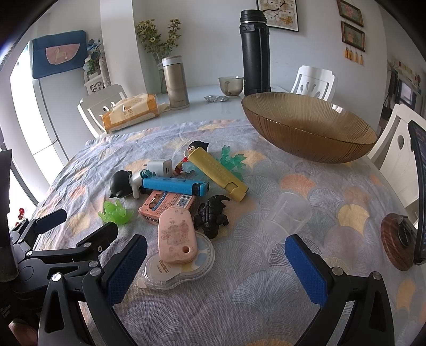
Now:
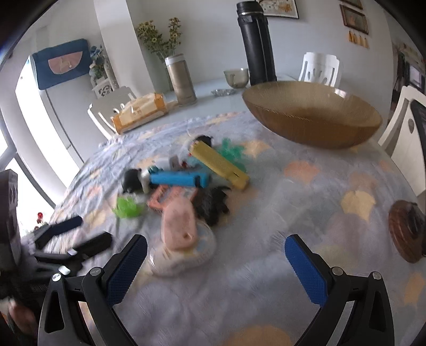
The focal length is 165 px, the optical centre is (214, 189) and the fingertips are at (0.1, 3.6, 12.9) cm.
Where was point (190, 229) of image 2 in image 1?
[189, 240]
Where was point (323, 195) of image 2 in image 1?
[320, 208]
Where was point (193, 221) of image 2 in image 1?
[192, 232]
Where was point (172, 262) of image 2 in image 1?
[168, 277]
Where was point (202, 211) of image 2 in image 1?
[201, 221]
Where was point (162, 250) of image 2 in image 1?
[157, 263]
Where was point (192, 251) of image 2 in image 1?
[190, 265]
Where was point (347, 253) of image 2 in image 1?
[344, 264]
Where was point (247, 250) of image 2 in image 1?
[248, 263]
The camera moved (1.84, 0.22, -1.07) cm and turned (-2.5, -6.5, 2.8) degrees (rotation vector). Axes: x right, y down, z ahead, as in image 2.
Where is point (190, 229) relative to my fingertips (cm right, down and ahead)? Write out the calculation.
In image 1: (189, 240)
Lens distortion: small
With the camera's turn undone = (189, 240) rotated by (2.5, 6.5, -2.8) degrees = (210, 232)
Disparity in x = 210 - 190 = 20 px
Pixels from centre = 210 - 214 = -4 px
Depth = (focal length × move right - pixels from centre × move ahead) / disparity = (165 × 1.84 - (-4) × (-1.07)) / 20 = (303.6 - 4.28) / 20 = 299.32 / 20 = 15.0 cm
Right of the camera = (x - centre x) × depth / focal length = (190 - 214) × 15.0 / 165 = -2.2 cm
Down from the camera = (y - centre y) × depth / focal length = (229 - 189) × 15.0 / 165 = 3.6 cm
Offset = (right, down, depth) - fingertips = (-2.2, 3.6, 15.0) - (0.1, 3.6, 12.9) = (-2.3, 0.0, 2.1) cm
Between the fingers? no
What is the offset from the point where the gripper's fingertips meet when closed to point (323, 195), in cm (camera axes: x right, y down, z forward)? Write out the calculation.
In image 1: (320, 208)
Lens distortion: noticeable, but triangulation still works here
With the camera's turn undone = (320, 208) rotated by (2.5, 6.5, -2.8) degrees = (349, 196)
Disparity in x = 349 - 323 = 26 px
Pixels from centre = 349 - 214 = 135 px
Depth = (focal length × move right - pixels from centre × move ahead) / disparity = (165 × 1.84 - 135 × (-1.07)) / 26 = (303.6 - (-144.45)) / 26 = 448.05 / 26 = 17.2 cm
Right of the camera ≈ 13.6 cm
Down from the camera ≈ 0.7 cm
Offset = (right, down, depth) - fingertips = (13.6, 0.7, 17.2) - (0.1, 3.6, 12.9) = (13.5, -2.9, 4.3) cm
Between the fingers? no
